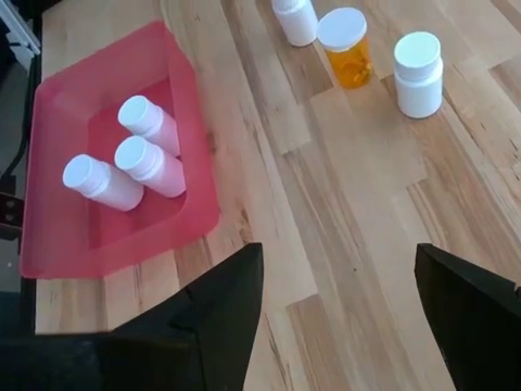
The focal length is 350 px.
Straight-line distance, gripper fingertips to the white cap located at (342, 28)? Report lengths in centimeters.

Roughly 26.4cm.

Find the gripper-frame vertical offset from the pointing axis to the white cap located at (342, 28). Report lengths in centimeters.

You'd move 8.5cm up.

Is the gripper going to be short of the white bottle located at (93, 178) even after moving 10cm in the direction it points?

Yes.

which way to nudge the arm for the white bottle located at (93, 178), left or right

Easy: left.

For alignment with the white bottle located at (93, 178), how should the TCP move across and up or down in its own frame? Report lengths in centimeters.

Shift 22.3cm to the left and 4.9cm down.

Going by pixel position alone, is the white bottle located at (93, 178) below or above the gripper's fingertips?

In the shot, the white bottle located at (93, 178) is above the gripper's fingertips.

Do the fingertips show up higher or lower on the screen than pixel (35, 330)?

The fingertips are higher in the camera image.

